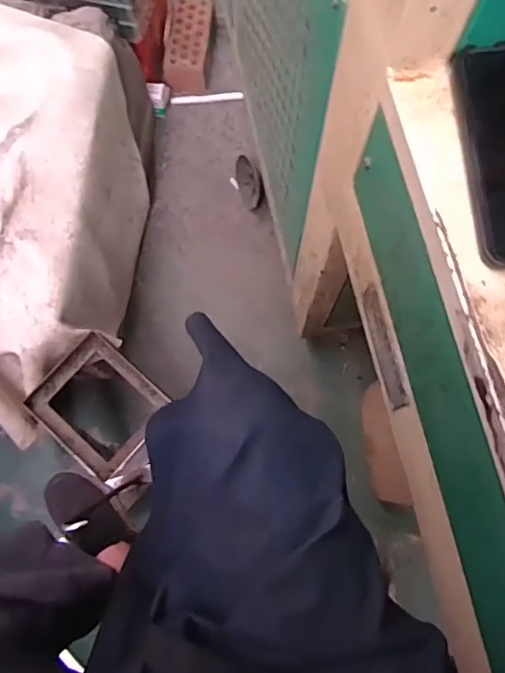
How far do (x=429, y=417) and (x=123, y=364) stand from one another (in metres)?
0.651

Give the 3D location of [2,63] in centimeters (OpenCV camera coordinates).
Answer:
(-49.9, -54.3, 104.2)

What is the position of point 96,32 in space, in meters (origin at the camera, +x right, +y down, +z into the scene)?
(-0.313, -0.610, 1.048)

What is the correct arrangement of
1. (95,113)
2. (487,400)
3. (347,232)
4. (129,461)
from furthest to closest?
(95,113)
(129,461)
(347,232)
(487,400)

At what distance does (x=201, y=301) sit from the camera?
1.242 m

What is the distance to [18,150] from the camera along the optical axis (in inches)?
37.64

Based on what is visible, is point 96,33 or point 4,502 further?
point 4,502

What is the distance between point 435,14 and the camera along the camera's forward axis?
342 mm

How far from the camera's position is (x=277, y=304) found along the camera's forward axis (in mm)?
1215

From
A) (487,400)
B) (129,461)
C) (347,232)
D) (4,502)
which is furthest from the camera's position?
(4,502)

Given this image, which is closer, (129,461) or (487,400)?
(487,400)

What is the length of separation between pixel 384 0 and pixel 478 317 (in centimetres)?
23.5

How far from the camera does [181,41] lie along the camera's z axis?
135.6 cm

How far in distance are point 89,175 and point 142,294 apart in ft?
1.116

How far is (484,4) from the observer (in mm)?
342

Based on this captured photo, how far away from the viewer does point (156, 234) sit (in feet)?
4.326

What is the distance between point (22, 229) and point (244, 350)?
52.8 cm

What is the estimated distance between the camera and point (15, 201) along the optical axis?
931 millimetres

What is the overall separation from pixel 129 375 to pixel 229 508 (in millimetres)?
560

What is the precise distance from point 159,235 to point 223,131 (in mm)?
353

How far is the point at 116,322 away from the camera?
1.116 m

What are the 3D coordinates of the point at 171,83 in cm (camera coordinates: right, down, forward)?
(-21.2, -66.4, 137.3)
